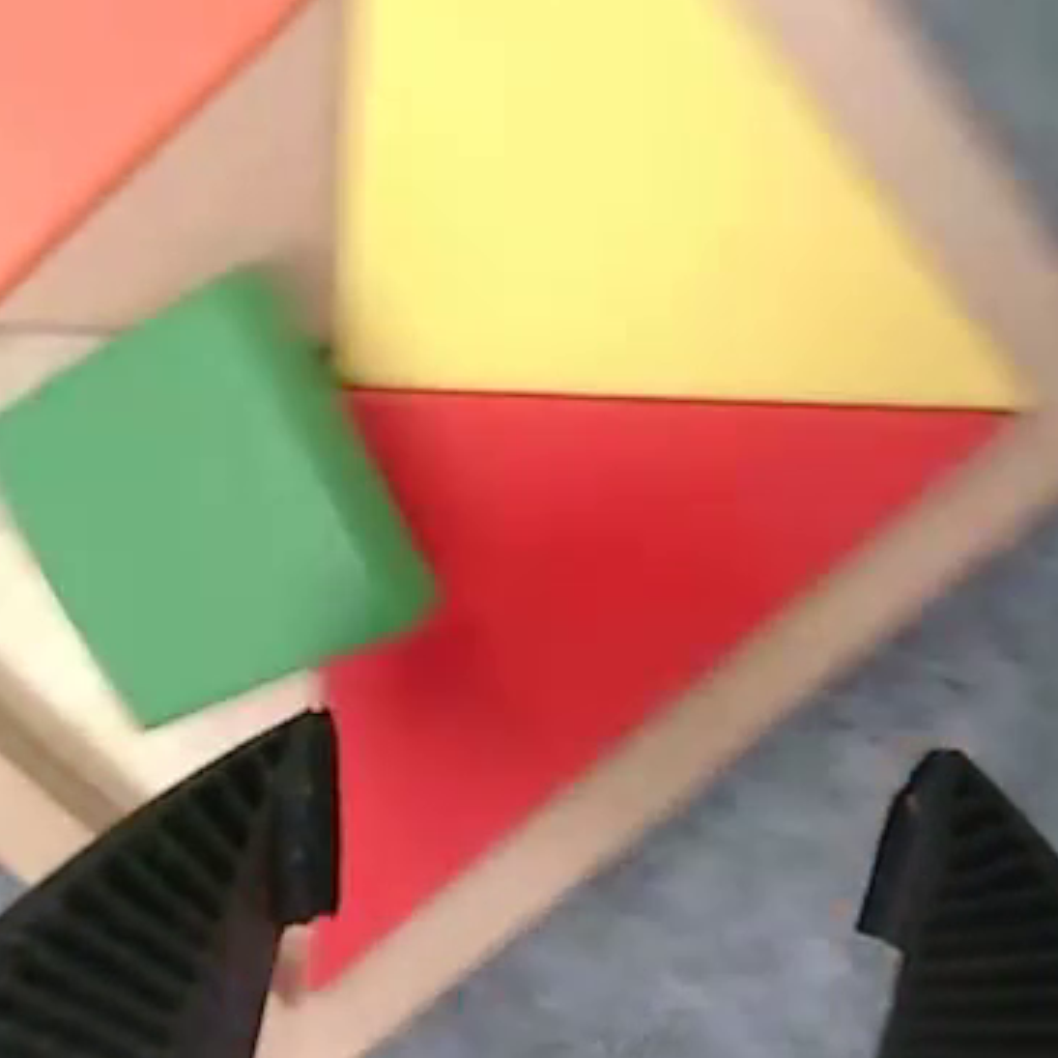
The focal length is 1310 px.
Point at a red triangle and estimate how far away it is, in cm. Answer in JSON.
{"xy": [607, 543], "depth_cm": 13.7}
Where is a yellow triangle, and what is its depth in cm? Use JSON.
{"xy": [601, 201], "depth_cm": 12.7}
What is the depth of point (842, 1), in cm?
12.6
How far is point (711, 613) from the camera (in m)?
0.14
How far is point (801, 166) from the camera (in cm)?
12.7
